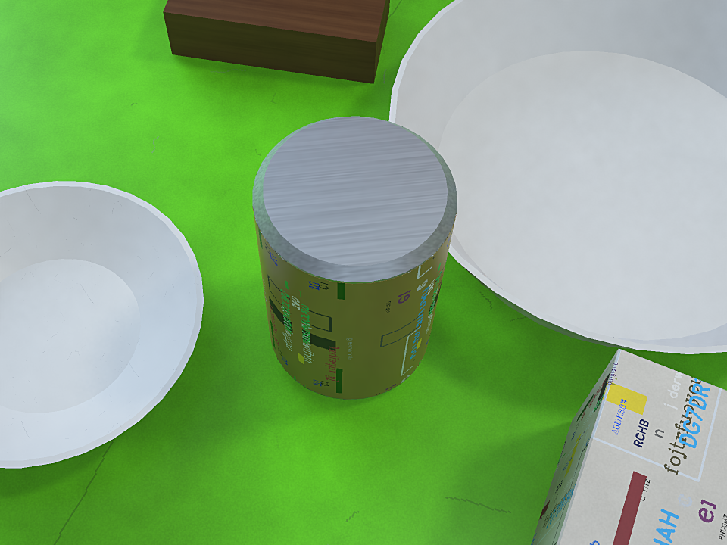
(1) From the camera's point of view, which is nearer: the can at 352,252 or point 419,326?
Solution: The can at 352,252
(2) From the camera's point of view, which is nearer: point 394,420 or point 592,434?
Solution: Point 592,434
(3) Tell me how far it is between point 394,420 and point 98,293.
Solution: 15.0 centimetres
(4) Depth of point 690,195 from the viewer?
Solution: 44.2 centimetres
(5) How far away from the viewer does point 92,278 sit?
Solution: 40.5 centimetres
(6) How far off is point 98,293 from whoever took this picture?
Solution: 40.1 centimetres
